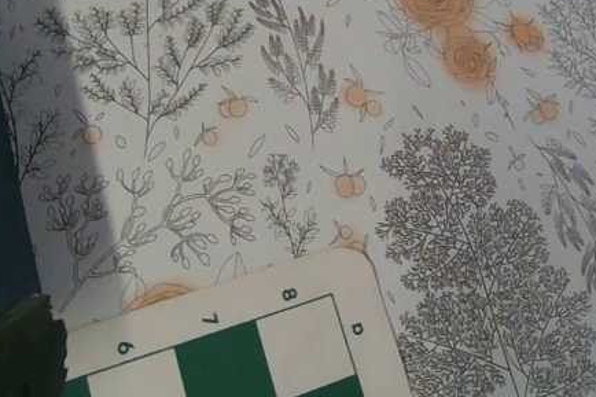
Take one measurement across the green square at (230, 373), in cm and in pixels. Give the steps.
True size ≈ 3.7 cm
Edge pixels: (184, 389), (266, 362)
Apparent size = √((266 - 184)² + (389 - 362)²) = 86 px
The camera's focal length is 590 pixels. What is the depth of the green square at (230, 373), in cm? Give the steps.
Depth = focal length × true size / apparent size = 590 × 3.7 / 86 = 25.4 cm
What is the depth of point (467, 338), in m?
0.280
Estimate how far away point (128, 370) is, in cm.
25.2
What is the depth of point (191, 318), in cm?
26.2
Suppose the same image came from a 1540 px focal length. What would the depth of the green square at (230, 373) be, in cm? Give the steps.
Depth = focal length × true size / apparent size = 1540 × 3.7 / 86 = 66.3 cm
